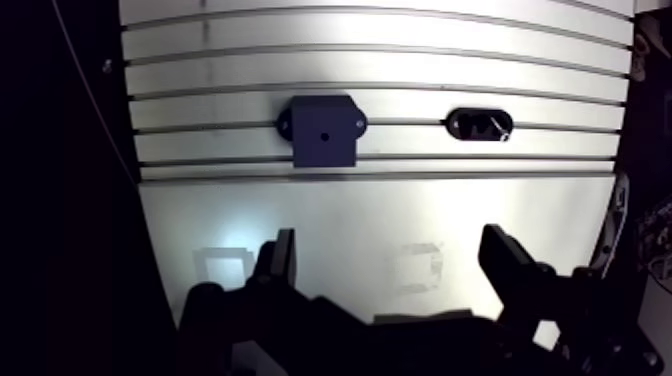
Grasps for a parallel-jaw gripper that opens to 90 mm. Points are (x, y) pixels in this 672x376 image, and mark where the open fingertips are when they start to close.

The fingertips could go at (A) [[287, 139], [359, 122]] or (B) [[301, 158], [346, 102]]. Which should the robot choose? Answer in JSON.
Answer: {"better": "A", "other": "too_narrow"}

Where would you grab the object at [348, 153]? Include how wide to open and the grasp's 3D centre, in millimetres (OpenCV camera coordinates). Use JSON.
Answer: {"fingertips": [[286, 131], [359, 128]], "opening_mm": 90, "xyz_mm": [2, -76, 467]}

